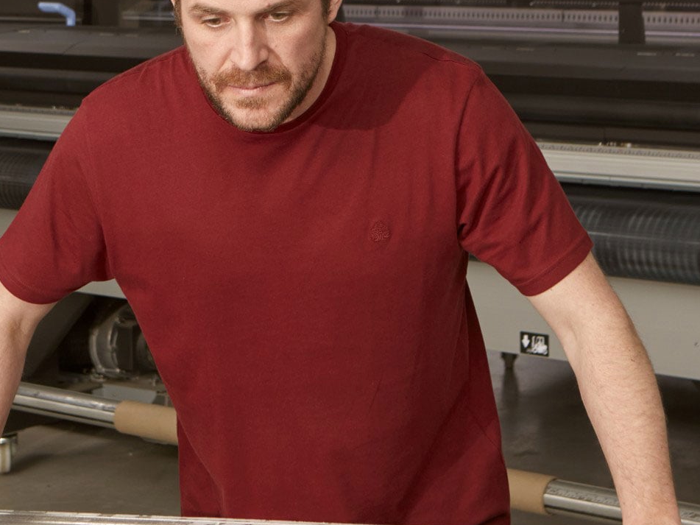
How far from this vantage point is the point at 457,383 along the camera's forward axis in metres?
1.77

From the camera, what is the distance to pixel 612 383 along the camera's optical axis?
1.55 m

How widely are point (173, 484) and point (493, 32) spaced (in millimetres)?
1256

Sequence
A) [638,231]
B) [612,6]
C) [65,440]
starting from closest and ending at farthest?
[638,231] < [612,6] < [65,440]

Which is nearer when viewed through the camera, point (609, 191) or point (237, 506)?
point (237, 506)

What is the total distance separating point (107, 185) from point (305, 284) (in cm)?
20

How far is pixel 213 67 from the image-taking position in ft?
4.94

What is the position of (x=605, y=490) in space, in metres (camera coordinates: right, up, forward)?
(0.44, -0.40, 3.23)

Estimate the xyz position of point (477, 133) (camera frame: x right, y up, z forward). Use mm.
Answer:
(109, 111, 1600)

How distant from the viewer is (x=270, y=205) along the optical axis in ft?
5.31

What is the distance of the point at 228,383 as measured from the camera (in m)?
1.72

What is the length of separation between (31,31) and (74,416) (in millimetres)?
847

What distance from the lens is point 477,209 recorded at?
162cm

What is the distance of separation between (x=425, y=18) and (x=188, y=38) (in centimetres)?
237

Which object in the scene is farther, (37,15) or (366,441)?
(37,15)

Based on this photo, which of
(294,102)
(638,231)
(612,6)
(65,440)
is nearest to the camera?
(294,102)

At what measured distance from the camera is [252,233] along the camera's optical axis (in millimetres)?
1630

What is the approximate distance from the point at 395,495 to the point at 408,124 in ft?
1.22

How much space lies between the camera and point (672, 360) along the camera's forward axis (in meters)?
3.15

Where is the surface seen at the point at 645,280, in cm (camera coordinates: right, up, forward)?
(49, -3, 311)

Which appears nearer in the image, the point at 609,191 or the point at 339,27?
the point at 339,27

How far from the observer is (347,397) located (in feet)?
5.59

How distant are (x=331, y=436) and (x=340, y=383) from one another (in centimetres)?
6
